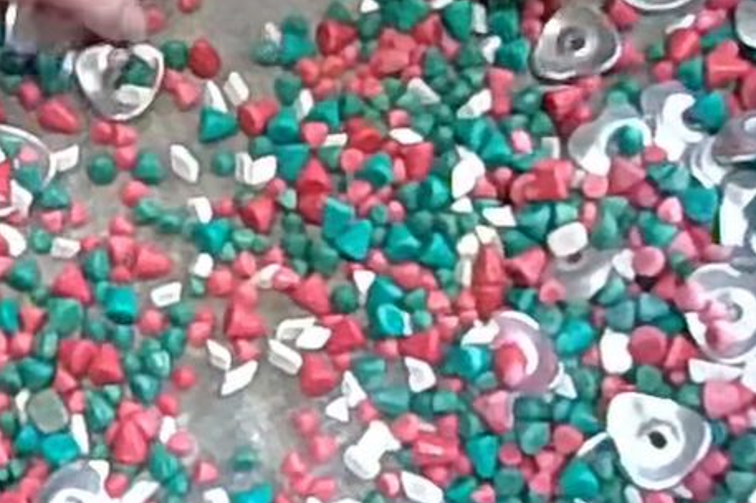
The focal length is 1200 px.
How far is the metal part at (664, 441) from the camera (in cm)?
43.1
